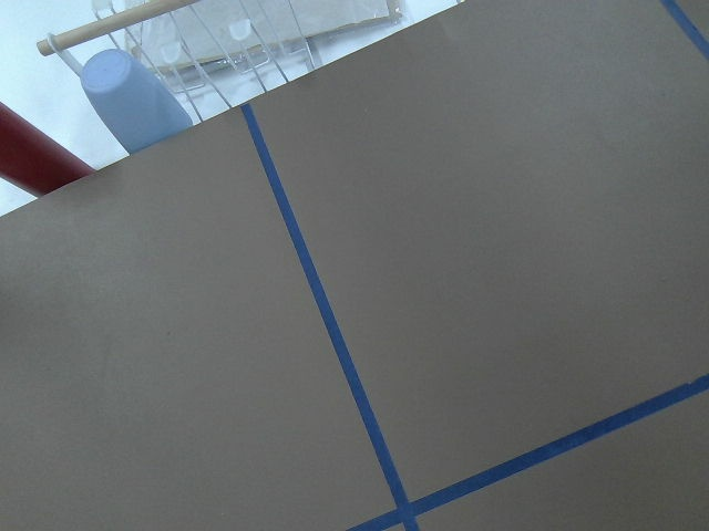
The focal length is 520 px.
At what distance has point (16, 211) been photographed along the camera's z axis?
521mm

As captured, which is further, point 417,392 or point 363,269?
point 363,269

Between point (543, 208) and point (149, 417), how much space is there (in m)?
0.38

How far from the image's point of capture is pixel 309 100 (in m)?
0.51

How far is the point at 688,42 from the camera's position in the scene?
46.3cm

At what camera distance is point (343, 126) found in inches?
19.40

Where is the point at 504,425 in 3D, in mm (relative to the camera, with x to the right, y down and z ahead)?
(116, 122, 399)

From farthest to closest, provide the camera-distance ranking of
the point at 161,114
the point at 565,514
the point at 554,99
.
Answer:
the point at 161,114 > the point at 554,99 > the point at 565,514

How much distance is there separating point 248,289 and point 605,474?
321mm

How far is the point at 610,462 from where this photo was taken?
381 mm

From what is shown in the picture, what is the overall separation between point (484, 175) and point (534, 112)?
7.6 cm

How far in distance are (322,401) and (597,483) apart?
216mm

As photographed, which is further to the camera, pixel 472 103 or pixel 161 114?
pixel 161 114

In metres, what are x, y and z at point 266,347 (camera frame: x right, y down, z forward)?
(-0.076, 0.069, 0.445)

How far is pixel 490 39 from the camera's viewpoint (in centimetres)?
49.5

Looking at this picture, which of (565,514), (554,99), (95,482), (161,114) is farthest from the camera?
(161,114)

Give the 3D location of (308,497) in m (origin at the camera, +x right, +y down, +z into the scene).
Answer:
(-0.037, 0.180, 0.406)

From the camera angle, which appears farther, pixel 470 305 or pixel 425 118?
pixel 425 118

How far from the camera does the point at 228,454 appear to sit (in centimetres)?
42.4

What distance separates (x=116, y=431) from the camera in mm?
443

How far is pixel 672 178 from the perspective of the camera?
432 mm

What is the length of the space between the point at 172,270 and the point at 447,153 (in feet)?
0.90

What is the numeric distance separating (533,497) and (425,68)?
387mm
